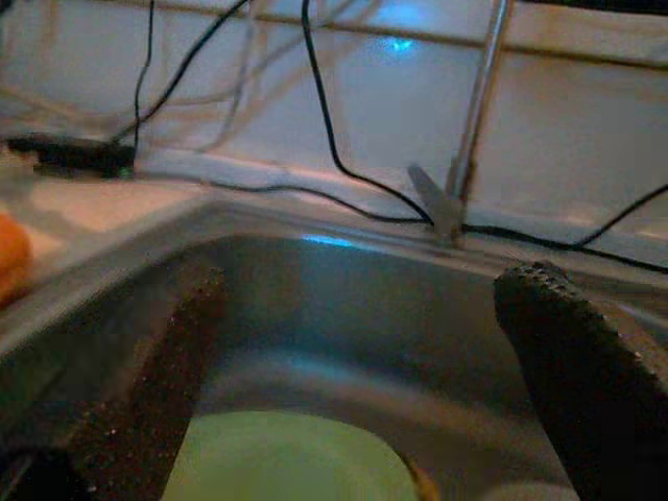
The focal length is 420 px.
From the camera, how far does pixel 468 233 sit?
0.485m

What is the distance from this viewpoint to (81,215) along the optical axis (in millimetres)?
407

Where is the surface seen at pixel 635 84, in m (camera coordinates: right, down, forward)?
(0.292, -0.158, 0.409)

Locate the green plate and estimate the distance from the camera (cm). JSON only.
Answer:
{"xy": [283, 459], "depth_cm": 36.3}

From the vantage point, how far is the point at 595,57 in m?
0.401

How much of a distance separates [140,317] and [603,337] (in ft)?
0.251

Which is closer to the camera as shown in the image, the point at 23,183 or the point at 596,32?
the point at 596,32

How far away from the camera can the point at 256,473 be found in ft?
1.139

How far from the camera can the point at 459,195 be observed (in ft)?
1.427

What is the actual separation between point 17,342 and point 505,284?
0.857 ft

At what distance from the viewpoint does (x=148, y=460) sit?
0.063 m

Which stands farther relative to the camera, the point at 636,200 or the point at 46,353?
the point at 636,200

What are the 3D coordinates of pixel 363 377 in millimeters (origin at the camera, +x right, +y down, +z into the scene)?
(31, 146, 466)

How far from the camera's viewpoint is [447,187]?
448 millimetres

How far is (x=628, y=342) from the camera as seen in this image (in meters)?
0.066

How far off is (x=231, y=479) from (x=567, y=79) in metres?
0.484

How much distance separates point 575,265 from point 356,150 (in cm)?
26.6

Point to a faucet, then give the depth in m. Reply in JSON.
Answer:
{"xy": [470, 137], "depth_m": 0.416}

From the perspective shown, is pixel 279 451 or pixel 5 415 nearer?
pixel 5 415
